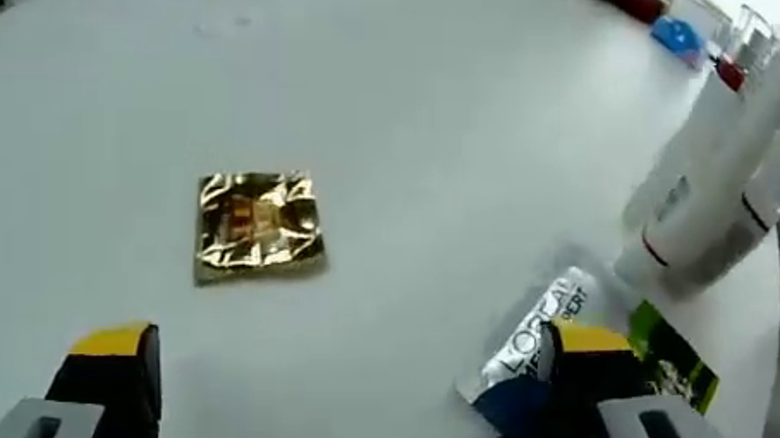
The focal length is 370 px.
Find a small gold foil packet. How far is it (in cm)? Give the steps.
Pixel: (256, 217)
Opposite edges: (197, 229), (317, 223)
Size in the image = √((317 - 197)² + (229 - 223)²) = 120 px
Real size ≈ 6.1 cm
Distance from the camera = focal length · real size / size in the image = 370 · 6.1 / 120 = 18.8 cm
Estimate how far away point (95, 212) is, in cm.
17.2
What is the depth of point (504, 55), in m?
0.326
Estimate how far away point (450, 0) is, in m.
0.425
